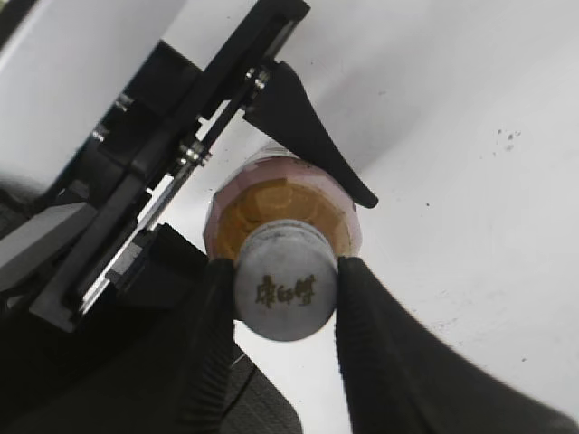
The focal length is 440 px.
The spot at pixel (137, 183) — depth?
approximately 156 mm
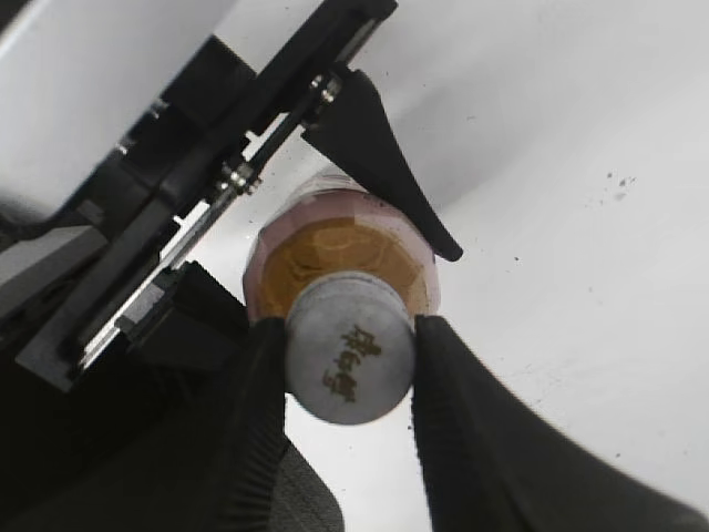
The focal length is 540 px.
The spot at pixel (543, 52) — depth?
approximately 319 mm
